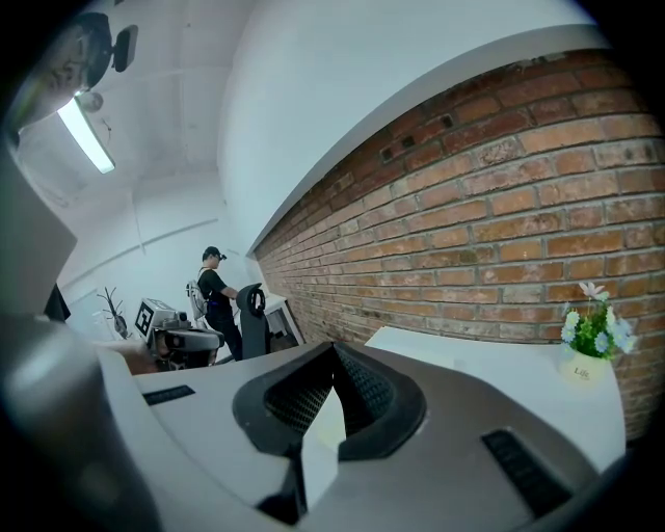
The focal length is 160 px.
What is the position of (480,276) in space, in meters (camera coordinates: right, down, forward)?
(0.398, 0.030, 0.338)

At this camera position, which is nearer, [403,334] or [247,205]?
[403,334]

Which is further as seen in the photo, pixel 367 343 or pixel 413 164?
pixel 367 343

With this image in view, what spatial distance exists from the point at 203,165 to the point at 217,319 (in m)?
2.498

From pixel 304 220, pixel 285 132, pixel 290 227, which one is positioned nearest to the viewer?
pixel 285 132

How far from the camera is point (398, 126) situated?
352 mm

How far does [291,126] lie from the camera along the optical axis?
1.550 ft

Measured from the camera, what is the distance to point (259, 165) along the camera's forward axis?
79.0 centimetres

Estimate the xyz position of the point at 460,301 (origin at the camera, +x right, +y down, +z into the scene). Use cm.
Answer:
(38.5, 10.9, 40.0)

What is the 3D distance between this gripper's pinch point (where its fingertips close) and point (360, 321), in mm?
774

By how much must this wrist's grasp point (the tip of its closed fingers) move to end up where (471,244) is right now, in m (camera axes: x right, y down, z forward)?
(0.367, -0.109, 0.231)

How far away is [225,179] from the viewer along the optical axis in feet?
5.617

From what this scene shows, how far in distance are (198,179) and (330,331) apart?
2.987 m

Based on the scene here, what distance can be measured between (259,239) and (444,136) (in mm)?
1499

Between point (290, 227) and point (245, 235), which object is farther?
point (245, 235)

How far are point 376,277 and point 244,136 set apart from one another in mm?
1269

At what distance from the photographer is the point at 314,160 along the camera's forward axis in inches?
18.07

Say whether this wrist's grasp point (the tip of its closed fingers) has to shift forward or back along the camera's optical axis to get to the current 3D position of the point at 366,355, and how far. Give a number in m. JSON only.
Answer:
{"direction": "back", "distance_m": 0.026}

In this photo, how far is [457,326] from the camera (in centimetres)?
42.4

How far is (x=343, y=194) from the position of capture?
61.1cm

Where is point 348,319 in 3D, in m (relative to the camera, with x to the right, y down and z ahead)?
(0.084, 0.317, 0.902)

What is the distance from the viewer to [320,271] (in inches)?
37.47

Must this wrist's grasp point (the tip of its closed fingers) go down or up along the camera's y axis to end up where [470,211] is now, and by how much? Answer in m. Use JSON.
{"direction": "up", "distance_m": 0.191}

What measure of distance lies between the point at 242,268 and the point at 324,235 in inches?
79.57

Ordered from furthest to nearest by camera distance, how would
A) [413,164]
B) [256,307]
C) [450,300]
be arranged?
1. [256,307]
2. [450,300]
3. [413,164]

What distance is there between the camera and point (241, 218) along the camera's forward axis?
1542 mm

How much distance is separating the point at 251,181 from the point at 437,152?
1105 millimetres
